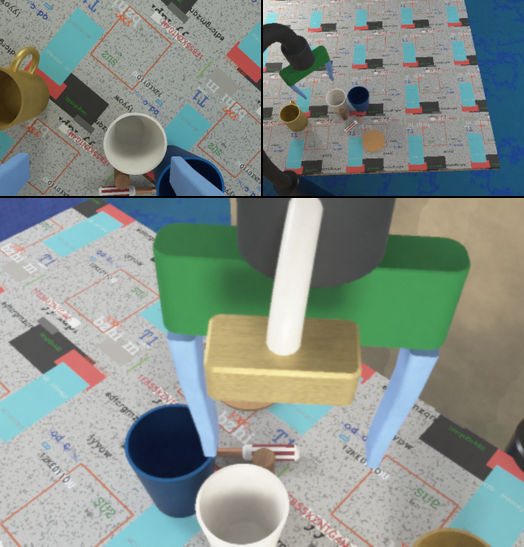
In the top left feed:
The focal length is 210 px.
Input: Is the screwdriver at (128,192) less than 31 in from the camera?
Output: yes
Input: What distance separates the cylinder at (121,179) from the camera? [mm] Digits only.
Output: 271
